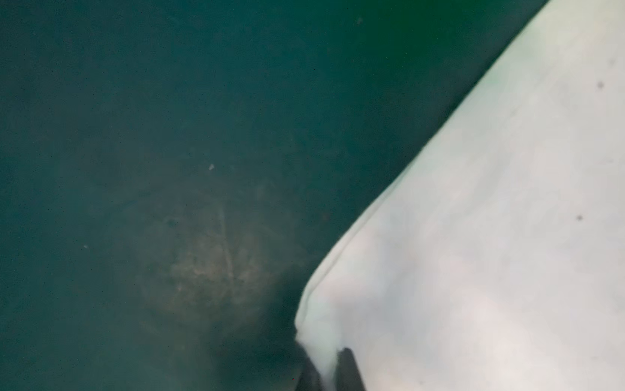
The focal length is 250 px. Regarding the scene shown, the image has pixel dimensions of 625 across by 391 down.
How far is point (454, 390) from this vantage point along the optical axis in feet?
0.325

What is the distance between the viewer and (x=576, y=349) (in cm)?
9.9

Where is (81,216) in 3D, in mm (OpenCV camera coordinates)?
(-86, 7, 98)

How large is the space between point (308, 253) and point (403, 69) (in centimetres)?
7.7

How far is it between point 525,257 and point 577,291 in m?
0.028

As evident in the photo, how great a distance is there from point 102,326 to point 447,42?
169mm

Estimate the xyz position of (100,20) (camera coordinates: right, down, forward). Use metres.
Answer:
(-0.075, -0.058, 0.097)

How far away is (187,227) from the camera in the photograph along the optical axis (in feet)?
0.322

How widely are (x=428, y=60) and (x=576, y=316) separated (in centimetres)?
11.8

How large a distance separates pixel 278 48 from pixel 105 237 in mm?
93

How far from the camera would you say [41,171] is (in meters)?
0.098

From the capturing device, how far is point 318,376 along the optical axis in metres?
0.079

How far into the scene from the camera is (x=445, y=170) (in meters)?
0.098

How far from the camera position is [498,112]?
0.098 metres

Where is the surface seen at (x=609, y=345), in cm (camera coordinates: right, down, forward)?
(12.9, 6.1, 9.8)

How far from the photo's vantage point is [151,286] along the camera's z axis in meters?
0.098

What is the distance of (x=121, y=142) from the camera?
0.098 meters

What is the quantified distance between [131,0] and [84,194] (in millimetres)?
68
